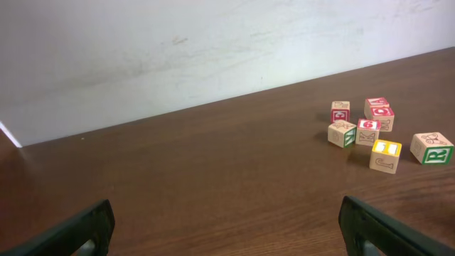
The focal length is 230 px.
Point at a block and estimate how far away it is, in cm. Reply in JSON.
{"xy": [431, 148], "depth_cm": 29.4}
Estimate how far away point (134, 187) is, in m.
0.391
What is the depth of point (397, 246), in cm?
6.4
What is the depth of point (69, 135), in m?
0.638
